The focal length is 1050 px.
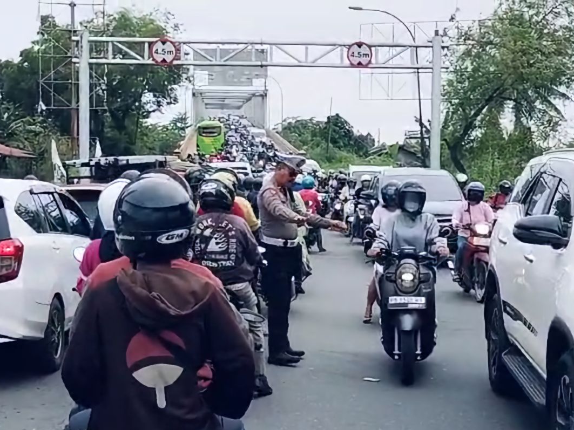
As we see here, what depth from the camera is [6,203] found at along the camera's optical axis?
8393 millimetres

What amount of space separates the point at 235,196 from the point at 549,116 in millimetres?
25077

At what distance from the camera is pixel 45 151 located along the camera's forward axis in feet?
130

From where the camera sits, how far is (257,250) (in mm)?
7912

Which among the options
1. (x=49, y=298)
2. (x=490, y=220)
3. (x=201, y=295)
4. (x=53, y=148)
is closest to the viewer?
(x=201, y=295)

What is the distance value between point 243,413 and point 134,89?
44.1 meters

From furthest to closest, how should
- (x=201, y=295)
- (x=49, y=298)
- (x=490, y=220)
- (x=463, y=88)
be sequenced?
(x=463, y=88)
(x=490, y=220)
(x=49, y=298)
(x=201, y=295)

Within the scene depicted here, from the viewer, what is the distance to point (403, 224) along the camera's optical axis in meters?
9.05

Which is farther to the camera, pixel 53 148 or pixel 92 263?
pixel 53 148

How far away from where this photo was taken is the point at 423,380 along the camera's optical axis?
29.4 ft

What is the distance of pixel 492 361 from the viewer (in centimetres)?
846

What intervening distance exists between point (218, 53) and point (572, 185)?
77.4ft

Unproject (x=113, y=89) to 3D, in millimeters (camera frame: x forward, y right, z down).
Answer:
(46149, -7653, -5555)

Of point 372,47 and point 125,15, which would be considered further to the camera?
point 125,15

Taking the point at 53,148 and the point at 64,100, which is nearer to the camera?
the point at 53,148

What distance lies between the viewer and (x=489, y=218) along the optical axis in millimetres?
14253

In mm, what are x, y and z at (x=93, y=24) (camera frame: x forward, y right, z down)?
(45549, -8425, -8308)

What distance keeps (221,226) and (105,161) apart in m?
10.6

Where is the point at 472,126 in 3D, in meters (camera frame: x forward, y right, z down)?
(33.75, 5.96, -2.85)

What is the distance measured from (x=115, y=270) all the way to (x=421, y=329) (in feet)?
18.4

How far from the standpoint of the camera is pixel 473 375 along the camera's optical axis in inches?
364

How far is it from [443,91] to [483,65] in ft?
6.23

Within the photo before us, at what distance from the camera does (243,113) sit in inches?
3033
